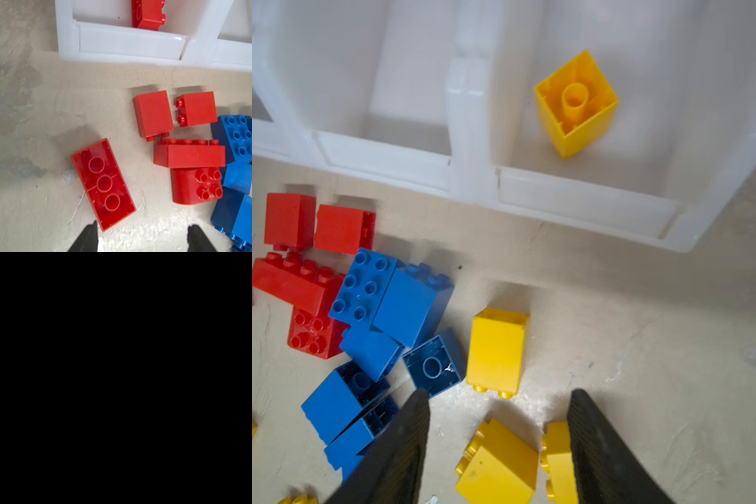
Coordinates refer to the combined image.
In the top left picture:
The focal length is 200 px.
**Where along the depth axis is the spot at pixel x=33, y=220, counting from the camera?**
17.5 cm

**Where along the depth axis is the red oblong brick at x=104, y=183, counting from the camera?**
17.2 cm

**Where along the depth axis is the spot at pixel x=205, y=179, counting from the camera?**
19.2 cm

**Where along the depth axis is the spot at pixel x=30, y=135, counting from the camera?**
17.9 cm

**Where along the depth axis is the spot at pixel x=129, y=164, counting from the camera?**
19.8 cm

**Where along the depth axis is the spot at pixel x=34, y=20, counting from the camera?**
18.5 cm

